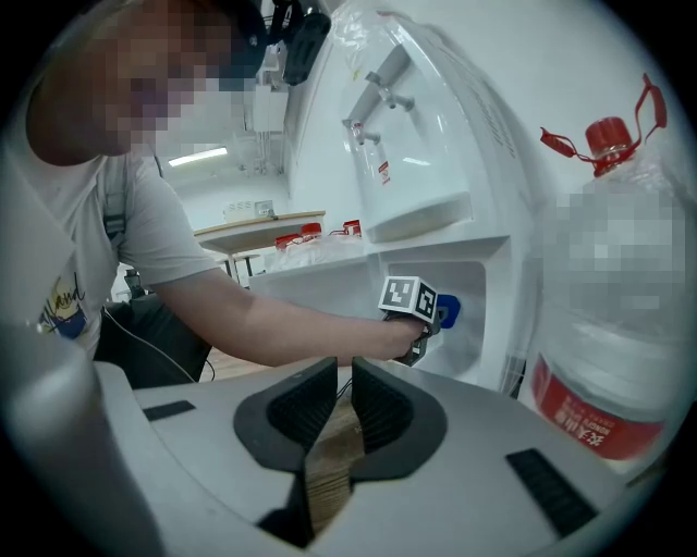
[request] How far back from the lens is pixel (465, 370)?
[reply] Pixel (465, 370) has a depth from the camera of 33.6 cm.
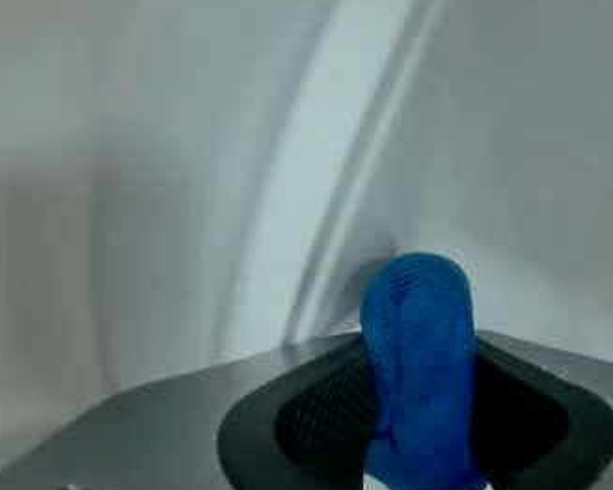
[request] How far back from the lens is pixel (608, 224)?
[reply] Pixel (608, 224) has a depth from the camera of 12.0 cm.
